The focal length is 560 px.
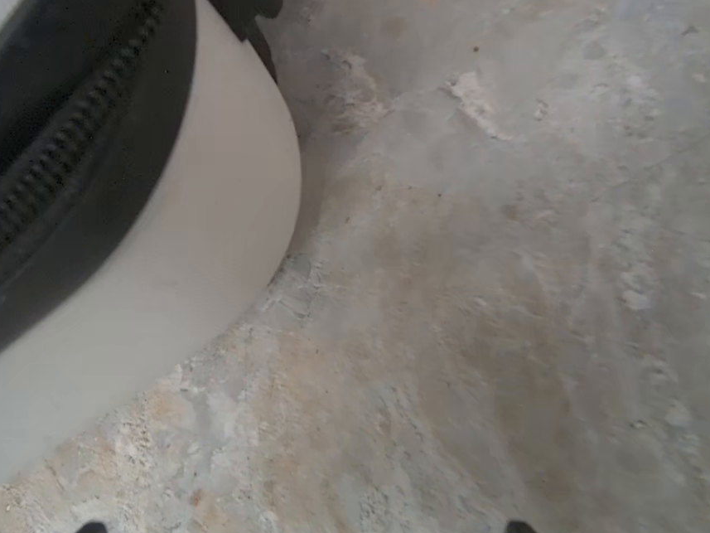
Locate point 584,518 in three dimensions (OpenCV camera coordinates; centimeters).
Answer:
(5.2, 5.4, 14.1)

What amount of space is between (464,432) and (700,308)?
0.203ft

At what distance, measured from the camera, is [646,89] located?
153 mm

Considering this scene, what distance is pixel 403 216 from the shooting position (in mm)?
169

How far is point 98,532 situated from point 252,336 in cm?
9.0

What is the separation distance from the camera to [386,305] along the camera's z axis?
0.166 metres

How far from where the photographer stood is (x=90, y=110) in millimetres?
71

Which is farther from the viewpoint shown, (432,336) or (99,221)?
(432,336)

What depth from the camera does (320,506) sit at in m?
0.162

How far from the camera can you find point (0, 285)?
0.079 meters

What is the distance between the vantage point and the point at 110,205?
8.4 cm

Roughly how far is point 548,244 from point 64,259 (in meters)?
0.119

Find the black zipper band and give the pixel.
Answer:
[7, 216]

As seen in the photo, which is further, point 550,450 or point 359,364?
point 359,364

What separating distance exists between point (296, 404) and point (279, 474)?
19 millimetres

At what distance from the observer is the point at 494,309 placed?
156 millimetres

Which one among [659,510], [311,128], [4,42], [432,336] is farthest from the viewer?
[311,128]

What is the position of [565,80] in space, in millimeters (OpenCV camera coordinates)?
(57, -48, 160)
